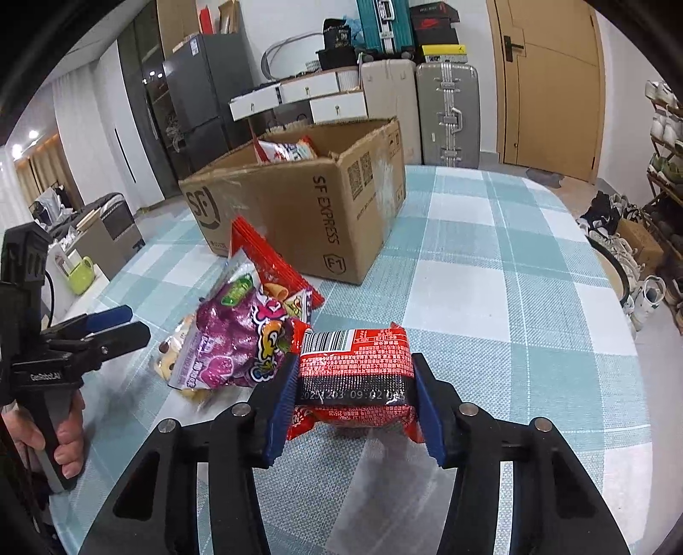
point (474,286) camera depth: 19.2 cm.
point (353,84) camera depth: 119.5 cm.
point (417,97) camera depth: 113.5 cm.
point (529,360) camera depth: 13.9 cm.
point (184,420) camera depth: 14.1 cm.
